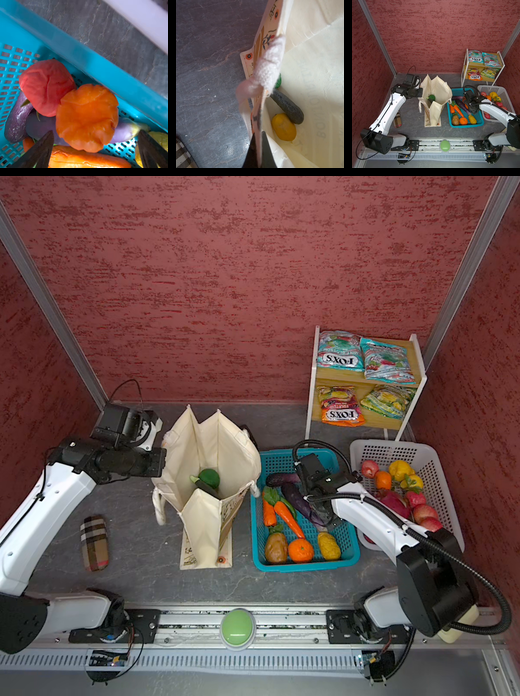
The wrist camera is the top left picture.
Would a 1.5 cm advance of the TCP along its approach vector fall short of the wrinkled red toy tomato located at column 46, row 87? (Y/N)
Y
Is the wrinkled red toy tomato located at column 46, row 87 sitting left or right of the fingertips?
left
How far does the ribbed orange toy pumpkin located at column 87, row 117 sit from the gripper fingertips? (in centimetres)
about 2.1 cm
